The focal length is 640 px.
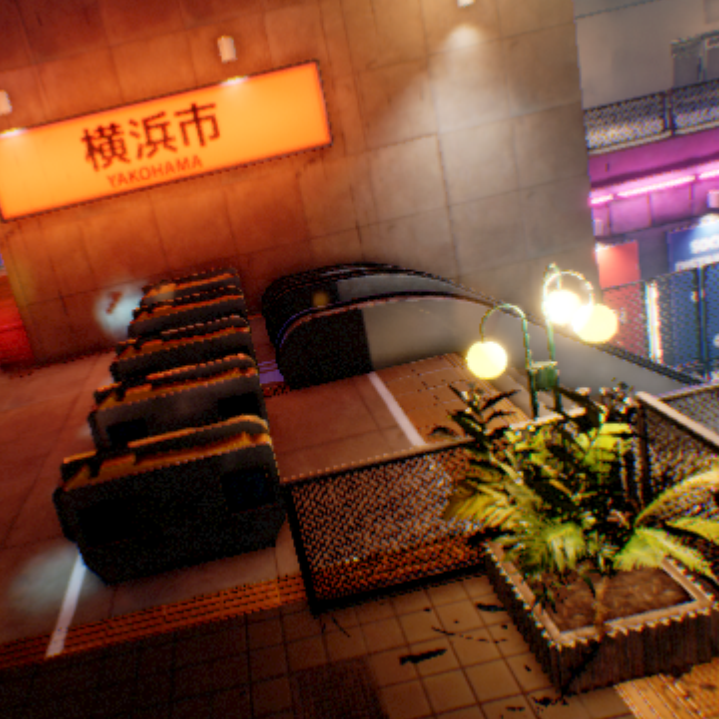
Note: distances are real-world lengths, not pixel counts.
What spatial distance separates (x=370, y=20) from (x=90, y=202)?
21.4ft

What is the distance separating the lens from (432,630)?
507 centimetres

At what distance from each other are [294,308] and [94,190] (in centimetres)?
474

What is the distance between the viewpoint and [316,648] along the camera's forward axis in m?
5.03

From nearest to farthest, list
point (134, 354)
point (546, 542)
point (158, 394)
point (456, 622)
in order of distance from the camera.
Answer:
point (546, 542) → point (456, 622) → point (158, 394) → point (134, 354)

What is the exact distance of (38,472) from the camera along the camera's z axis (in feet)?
27.1

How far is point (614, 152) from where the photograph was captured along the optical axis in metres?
18.6

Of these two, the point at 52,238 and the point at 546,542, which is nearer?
the point at 546,542

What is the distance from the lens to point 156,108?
11422mm

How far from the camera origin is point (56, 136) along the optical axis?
1116 cm

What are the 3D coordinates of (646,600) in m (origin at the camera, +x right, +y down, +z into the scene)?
(1.73, 1.47, 4.55)

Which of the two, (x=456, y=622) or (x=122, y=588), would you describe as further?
(x=122, y=588)

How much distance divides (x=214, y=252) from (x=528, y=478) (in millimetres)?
9971

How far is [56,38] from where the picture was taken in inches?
424

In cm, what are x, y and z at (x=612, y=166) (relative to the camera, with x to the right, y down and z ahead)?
(680, -545, 1869)

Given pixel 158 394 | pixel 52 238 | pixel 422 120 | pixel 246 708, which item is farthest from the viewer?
pixel 422 120

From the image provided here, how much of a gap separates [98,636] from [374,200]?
393 inches

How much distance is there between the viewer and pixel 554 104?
527 inches

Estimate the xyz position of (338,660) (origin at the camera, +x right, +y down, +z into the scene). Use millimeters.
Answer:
(-204, 2149, 4908)

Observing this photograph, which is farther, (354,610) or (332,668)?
(354,610)

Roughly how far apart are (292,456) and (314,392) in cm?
173

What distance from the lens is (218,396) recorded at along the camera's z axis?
7433 millimetres

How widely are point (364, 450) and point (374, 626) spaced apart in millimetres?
2617
